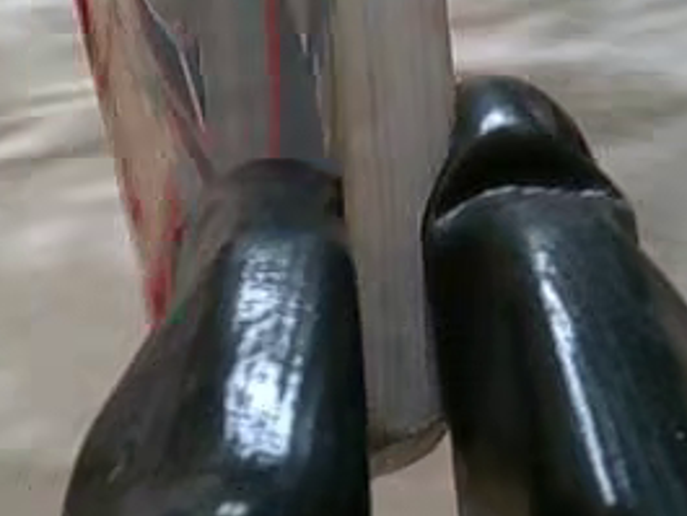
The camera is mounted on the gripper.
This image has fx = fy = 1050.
The depth of the spot at 421,263 is 3.1 inches.
The spot at 361,156 lies at roughly 3.0 inches from the camera.
The picture puts the spot at 403,330 at a depth of 3.0 inches.
The distance between the lens and the spot at 540,11 is 16.9 inches.
From the lens, the spot at 14,426 is about 13.6 inches away.
